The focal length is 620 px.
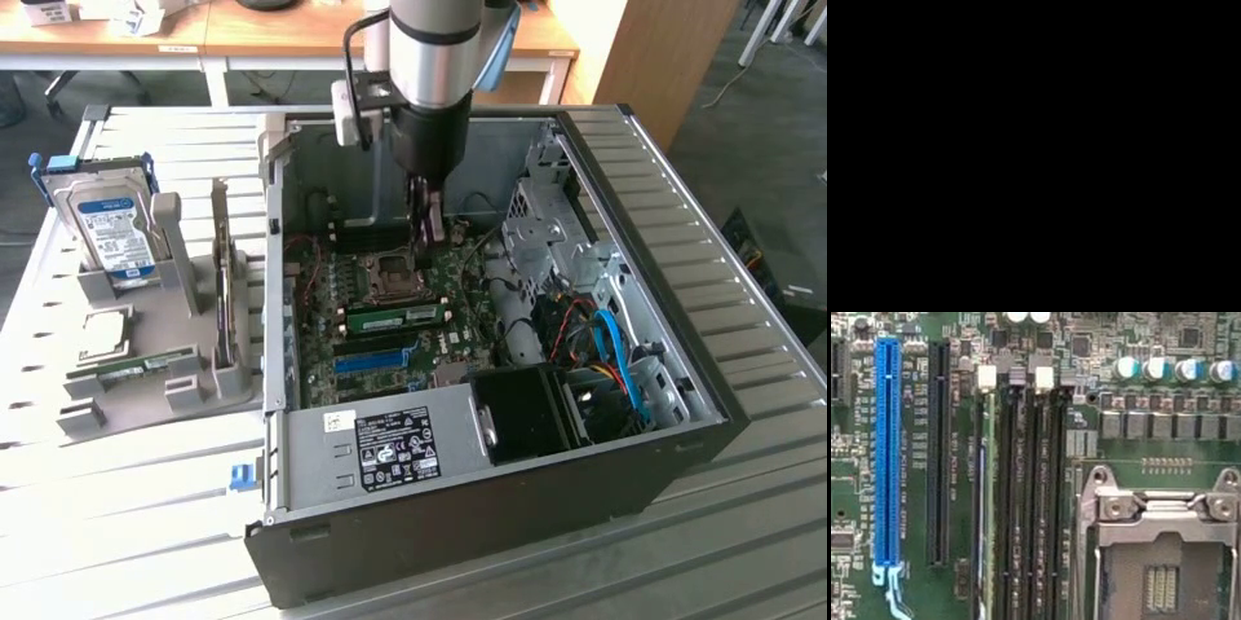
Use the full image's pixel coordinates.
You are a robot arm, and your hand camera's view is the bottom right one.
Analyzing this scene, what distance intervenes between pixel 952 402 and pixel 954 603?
8.5cm

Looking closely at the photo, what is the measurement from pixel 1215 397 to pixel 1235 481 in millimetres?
37

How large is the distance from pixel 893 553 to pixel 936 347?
84 millimetres

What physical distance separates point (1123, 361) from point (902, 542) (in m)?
0.117

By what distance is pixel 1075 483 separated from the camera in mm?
262

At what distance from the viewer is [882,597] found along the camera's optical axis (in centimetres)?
25.4

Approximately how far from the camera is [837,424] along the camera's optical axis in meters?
0.247

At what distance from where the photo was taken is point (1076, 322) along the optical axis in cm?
25.9

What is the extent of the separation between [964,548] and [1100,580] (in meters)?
0.059

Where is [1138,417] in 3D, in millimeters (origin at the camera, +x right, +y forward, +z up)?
(41, 260, 20)

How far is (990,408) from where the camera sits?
0.744 ft

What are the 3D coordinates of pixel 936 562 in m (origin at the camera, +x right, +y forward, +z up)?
(-0.040, 0.248, -0.039)

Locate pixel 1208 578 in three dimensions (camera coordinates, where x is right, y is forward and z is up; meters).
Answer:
(0.074, 0.273, -0.048)

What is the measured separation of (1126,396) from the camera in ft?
0.865

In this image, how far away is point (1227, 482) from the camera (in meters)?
0.274

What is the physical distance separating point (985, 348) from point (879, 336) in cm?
4.4

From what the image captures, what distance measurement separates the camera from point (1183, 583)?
0.890 ft

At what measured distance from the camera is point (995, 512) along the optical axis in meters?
0.257
